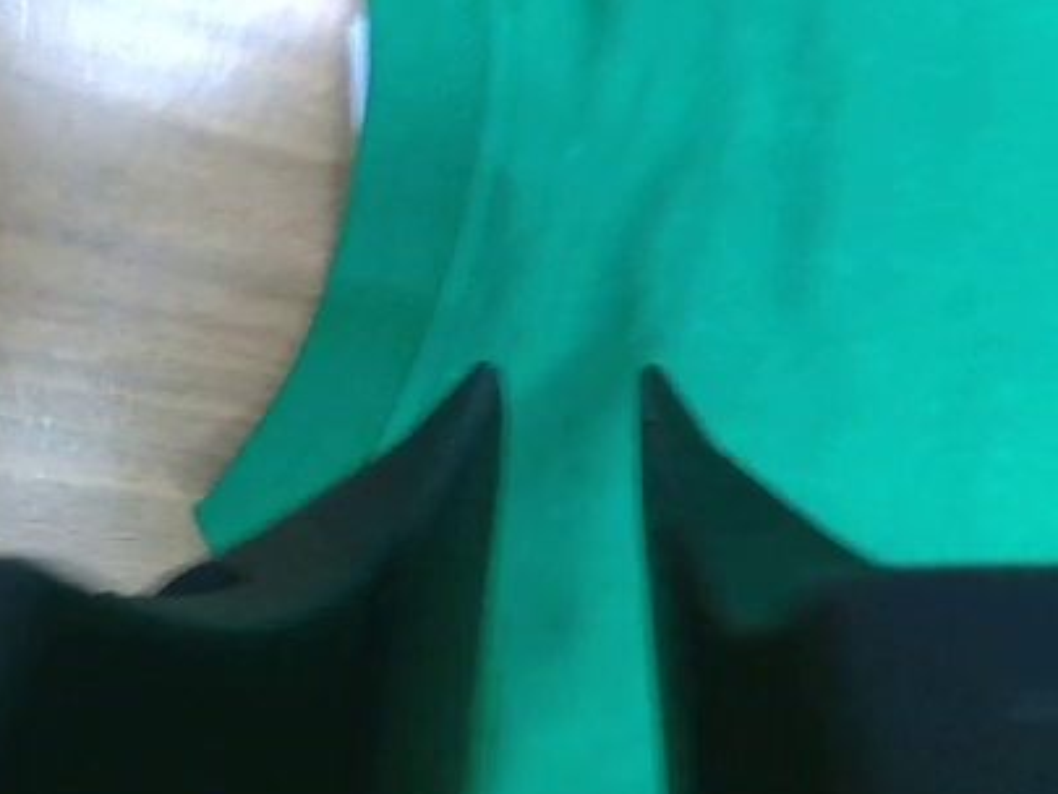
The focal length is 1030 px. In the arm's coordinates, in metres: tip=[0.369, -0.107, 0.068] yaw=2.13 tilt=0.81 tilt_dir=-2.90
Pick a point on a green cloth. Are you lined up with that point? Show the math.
Green cloth: at (905, 19)
Going straight down, the gripper lands at: (496, 332)
Error right in the image ≈ 0.087 m
Error up in the image ≈ 0.061 m
Image right, in the arm's axes = (cos(yaw), sin(yaw)) = (cos(2.13), sin(2.13)) = (-0.531, 0.848)
Image up, in the arm's axes = (-sin(yaw), cos(yaw)) = (-0.848, -0.531)
Move = error right × image right + error up × image up = 0.087 × (-0.531, 0.848) + 0.061 × (-0.848, -0.531) = (-0.098, 0.041) m
Target = tip + move = (0.369, -0.107) + (-0.098, 0.041) = (0.271, -0.066) m
Distance to move = √((-0.098)² + 0.041²) = 0.106 m
Lined up (within 0.02 m)? 0.106 ≥ 0.02, so no
